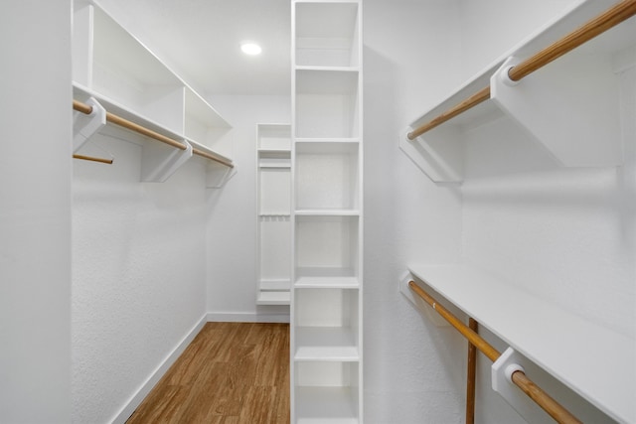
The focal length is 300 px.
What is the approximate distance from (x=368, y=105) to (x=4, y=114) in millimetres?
1381

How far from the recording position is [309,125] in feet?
4.94

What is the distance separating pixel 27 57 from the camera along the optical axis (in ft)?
0.99

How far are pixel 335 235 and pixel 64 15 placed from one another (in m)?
1.28

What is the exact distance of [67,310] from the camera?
0.37 m

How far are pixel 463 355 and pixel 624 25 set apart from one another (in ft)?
4.54

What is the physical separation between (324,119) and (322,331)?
1045 mm

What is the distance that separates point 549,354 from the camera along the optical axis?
59 centimetres

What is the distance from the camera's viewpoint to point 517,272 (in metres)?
1.06

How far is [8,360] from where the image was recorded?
0.27 m

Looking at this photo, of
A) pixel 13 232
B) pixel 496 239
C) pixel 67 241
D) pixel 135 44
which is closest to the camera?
pixel 13 232

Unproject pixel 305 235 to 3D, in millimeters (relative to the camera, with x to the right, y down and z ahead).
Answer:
(-62, 120, 1515)

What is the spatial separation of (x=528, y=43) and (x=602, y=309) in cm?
68

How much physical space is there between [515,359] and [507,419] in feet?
2.38

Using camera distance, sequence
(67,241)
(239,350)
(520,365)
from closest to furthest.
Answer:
(67,241) → (520,365) → (239,350)

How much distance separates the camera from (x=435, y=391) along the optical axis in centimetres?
148

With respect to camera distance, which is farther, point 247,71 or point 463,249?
point 247,71

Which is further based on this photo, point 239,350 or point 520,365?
point 239,350

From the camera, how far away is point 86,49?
1.11m

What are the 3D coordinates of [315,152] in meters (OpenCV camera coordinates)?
(-0.01, -0.29, 1.49)

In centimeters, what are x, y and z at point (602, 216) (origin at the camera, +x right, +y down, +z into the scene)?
(72, 1, 77)

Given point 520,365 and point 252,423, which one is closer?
point 520,365

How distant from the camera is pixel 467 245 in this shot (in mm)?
1420
